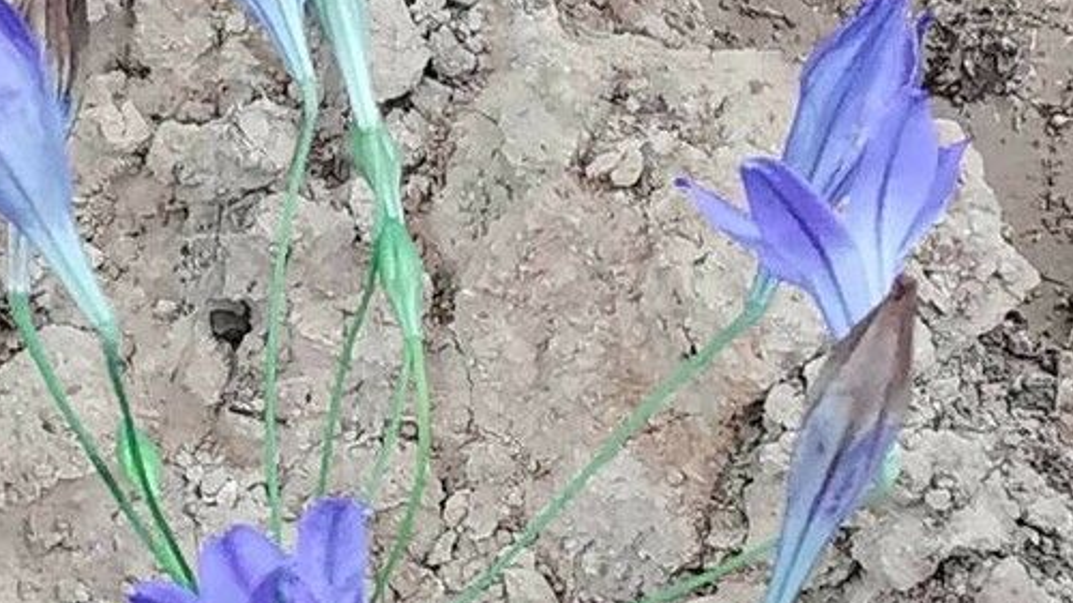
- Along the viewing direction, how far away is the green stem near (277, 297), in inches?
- 15.7 in
